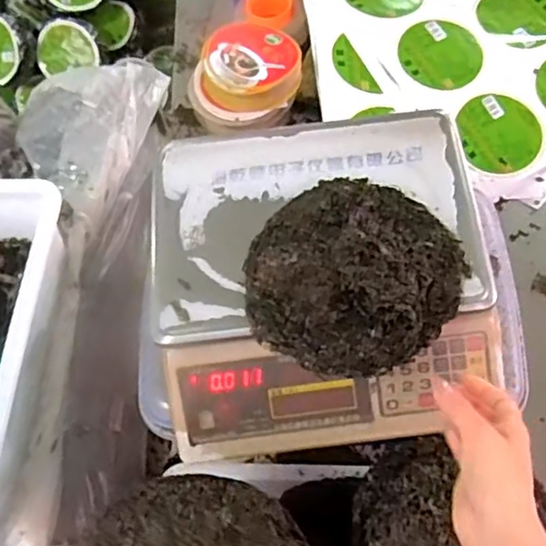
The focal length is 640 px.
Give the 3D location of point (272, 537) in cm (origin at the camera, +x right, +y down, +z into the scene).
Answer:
(0.0, 21.7, 52.9)

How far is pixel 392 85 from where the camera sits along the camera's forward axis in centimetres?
93.8

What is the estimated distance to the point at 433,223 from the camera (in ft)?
1.976

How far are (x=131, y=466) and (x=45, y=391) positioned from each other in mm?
123

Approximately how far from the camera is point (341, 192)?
2.026 feet

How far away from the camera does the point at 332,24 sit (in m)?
0.983

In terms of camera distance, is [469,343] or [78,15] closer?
[469,343]

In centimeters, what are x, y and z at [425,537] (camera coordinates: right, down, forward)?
(14.3, 24.6, 59.1)

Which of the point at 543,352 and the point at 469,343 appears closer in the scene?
the point at 469,343

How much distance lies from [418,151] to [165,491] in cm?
40.0

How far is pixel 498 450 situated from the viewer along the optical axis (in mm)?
443

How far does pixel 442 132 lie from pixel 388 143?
0.189 feet

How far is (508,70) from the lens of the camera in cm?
95.5

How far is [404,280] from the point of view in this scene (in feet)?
1.827

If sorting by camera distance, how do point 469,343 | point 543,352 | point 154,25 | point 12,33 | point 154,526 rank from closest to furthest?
point 154,526 < point 469,343 < point 543,352 < point 12,33 < point 154,25

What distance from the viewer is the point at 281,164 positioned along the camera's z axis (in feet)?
2.122

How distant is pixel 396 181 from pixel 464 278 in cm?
12.4

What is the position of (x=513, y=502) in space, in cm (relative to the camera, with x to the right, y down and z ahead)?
(16.3, 15.5, 42.4)

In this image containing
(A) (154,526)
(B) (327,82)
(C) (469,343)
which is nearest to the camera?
(A) (154,526)

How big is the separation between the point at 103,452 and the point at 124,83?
466 mm

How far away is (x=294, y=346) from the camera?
1.823ft

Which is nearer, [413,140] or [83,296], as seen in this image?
[413,140]

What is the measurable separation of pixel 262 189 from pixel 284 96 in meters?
0.322
